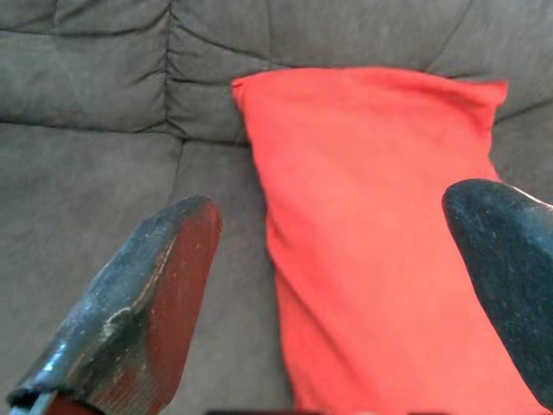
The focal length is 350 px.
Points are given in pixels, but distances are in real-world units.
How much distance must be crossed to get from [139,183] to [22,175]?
132 mm

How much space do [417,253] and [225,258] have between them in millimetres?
206

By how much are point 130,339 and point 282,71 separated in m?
0.474

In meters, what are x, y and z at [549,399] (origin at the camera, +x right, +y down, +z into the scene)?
(0.050, 0.036, 0.063)

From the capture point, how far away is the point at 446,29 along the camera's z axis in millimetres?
487

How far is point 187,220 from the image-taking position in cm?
7.6

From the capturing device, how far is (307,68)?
19.18 inches

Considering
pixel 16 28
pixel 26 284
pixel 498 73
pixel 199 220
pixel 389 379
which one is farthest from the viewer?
pixel 498 73

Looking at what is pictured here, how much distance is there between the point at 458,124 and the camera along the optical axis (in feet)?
1.618

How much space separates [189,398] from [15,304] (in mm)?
182

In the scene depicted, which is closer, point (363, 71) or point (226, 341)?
point (226, 341)

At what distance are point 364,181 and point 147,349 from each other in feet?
1.105

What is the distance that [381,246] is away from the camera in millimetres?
326

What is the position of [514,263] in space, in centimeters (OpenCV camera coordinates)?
(4.9, 1.3, 7.1)

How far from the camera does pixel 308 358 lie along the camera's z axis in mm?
303

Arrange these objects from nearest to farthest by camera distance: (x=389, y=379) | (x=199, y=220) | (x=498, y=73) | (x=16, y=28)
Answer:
1. (x=199, y=220)
2. (x=389, y=379)
3. (x=16, y=28)
4. (x=498, y=73)

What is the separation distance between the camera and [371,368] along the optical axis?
270 mm

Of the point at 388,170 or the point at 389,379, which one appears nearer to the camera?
the point at 389,379

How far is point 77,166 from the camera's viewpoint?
0.448 meters

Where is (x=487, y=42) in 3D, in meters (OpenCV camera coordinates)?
(0.307, -0.226, 0.503)

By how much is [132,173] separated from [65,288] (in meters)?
0.179

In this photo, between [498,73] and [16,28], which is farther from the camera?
[498,73]

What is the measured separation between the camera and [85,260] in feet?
1.183
